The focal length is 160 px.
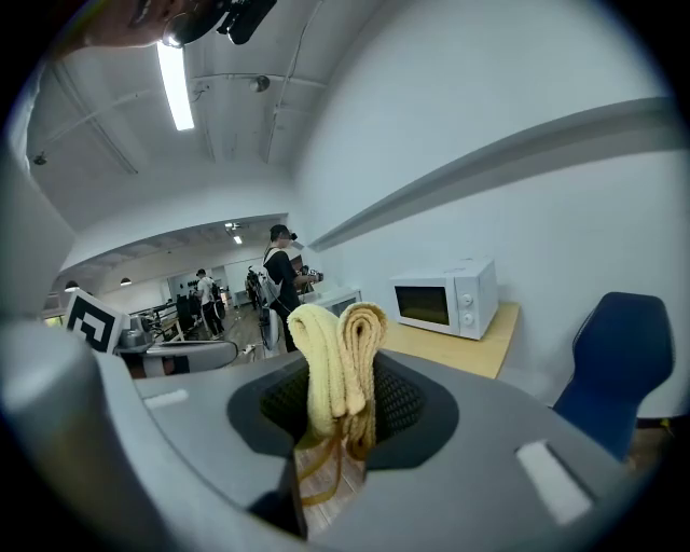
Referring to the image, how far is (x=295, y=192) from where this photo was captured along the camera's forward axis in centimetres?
269.6

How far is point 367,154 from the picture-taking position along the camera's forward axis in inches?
43.85

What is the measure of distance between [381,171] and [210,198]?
8.677 ft

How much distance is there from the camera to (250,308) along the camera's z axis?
4.746 m

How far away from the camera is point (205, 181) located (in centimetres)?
200.4

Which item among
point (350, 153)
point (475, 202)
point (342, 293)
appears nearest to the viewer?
point (475, 202)

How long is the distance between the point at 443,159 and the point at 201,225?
3070 millimetres

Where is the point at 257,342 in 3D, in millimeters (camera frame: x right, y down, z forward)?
(-1608, 1306, 2647)

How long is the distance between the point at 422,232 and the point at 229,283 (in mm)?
5426

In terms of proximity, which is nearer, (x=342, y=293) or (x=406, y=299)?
(x=406, y=299)

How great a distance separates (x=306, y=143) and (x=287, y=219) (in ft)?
4.313

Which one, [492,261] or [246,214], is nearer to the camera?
[492,261]

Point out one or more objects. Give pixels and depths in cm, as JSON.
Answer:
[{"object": "microwave", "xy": [446, 300], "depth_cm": 56.6}]

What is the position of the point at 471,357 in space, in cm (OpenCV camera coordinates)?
(42.9, 29.1, 42.9)

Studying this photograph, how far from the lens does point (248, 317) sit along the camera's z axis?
165.21 inches

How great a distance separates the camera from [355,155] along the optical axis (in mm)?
1229

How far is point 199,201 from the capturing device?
1.969 metres

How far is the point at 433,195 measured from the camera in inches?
35.66
